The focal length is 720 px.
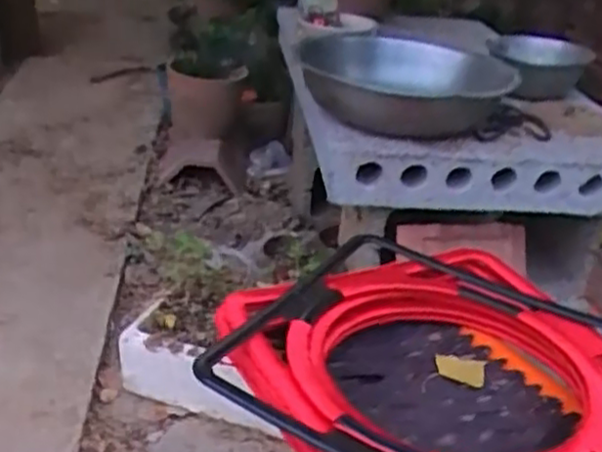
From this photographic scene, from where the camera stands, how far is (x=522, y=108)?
1.110 meters

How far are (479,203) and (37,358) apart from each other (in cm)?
74.5

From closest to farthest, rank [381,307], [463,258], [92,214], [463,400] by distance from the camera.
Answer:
[463,400] < [381,307] < [463,258] < [92,214]

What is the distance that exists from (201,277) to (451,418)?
2.165ft

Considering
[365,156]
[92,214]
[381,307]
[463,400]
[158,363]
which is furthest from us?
[92,214]

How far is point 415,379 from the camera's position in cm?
68.4

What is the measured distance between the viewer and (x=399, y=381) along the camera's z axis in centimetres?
68.2

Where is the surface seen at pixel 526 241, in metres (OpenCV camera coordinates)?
(0.337, 0.023, 1.084)

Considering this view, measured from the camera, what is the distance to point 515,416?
2.109 ft

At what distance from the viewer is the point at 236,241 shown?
1577mm

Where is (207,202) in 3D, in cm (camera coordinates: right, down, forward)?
(-22.6, -5.8, 173.2)

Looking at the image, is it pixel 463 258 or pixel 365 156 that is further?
pixel 365 156

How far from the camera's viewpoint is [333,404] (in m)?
0.559

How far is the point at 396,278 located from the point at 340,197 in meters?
0.226

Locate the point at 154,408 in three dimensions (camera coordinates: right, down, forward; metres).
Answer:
(-0.223, 0.278, 1.091)

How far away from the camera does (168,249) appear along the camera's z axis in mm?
1383

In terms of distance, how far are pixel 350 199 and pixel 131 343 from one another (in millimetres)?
407

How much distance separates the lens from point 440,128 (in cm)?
99.4

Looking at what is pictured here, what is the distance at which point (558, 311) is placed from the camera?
70.9 cm

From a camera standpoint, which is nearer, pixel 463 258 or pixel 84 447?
pixel 463 258

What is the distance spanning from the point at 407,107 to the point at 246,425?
0.505 m

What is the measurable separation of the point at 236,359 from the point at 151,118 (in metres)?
1.883

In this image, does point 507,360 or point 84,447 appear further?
point 84,447
